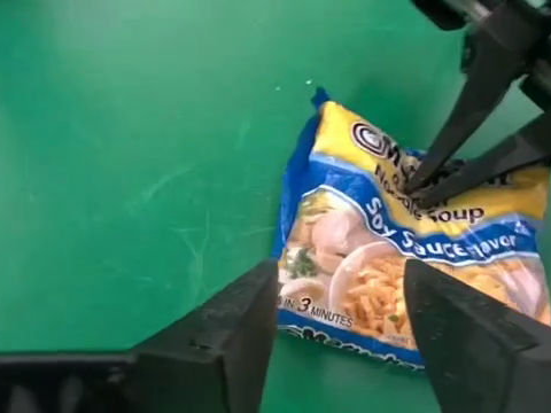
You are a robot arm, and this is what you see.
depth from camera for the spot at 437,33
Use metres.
0.257 m
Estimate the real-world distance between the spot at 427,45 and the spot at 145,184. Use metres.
0.207 m
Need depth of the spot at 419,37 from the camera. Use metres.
0.253 m
